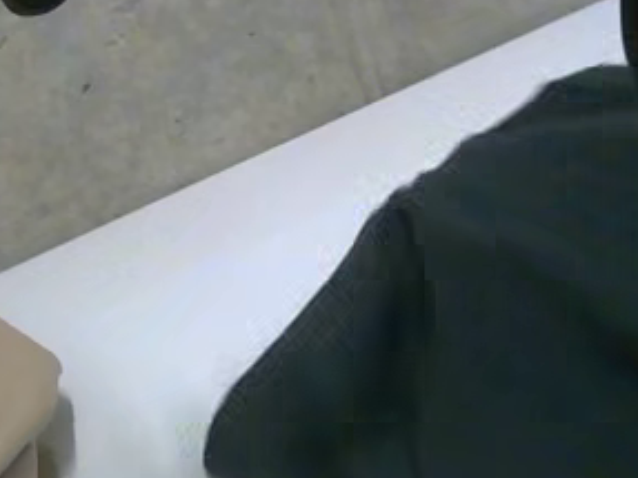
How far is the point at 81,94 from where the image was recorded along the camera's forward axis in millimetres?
637

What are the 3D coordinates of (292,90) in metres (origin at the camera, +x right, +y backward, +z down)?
(-0.021, -0.688, -0.117)

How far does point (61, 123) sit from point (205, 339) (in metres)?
0.286

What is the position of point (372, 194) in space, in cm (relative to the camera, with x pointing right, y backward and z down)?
(3.1, -51.9, -2.6)

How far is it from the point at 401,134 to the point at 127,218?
0.706 ft

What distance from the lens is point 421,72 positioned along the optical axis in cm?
71.8

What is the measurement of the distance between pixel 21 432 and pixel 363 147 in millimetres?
356

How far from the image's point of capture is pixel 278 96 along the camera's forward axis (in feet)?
2.250

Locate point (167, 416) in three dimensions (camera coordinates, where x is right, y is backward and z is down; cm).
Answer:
(-6.4, -36.6, 7.5)

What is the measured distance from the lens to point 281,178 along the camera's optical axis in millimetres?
613

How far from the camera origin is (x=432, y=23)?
71.0cm

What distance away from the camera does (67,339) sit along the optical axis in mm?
487

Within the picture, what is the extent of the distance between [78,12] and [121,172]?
12.1 cm

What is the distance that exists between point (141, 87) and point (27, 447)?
38.2 centimetres

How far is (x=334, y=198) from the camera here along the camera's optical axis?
53.5 centimetres

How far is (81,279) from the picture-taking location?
0.573 meters

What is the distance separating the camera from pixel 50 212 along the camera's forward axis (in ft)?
2.142

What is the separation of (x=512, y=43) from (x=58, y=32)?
36.0 centimetres
